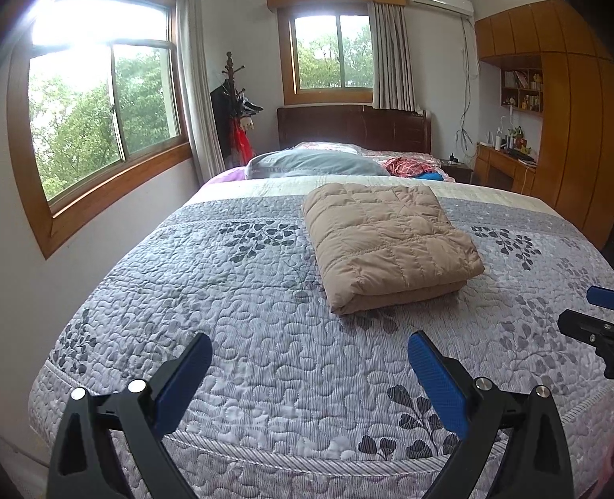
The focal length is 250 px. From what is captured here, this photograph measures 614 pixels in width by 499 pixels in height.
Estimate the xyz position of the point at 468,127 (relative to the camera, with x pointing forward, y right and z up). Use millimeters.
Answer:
(2271, 1991, 1555)

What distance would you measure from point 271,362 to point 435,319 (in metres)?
0.23

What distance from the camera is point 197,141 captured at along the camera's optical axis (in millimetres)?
1731

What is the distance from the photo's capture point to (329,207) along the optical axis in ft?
1.39

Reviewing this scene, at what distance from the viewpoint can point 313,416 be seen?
0.21 meters

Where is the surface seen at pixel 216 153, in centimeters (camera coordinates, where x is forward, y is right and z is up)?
(193.7, -80.1, 85.9)

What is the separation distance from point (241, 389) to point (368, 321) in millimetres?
184

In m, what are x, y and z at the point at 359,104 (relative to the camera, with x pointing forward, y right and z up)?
(2.374, 0.588, 1.657)

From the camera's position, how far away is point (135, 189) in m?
1.23

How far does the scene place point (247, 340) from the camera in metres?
0.29

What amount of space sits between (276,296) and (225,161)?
2158 mm

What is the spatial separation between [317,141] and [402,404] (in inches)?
110.83

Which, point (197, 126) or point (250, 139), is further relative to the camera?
point (250, 139)

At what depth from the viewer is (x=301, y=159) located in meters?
1.13

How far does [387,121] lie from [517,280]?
259.9 cm

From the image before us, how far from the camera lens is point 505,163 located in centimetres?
183.0

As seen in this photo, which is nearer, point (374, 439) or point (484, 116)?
point (374, 439)

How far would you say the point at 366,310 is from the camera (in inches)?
12.74

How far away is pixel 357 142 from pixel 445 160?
43.64 inches

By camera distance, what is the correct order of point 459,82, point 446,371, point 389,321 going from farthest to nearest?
point 459,82 > point 389,321 > point 446,371

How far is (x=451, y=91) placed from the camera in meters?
2.09

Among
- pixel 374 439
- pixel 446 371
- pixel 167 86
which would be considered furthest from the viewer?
pixel 167 86

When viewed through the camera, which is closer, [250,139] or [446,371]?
[446,371]
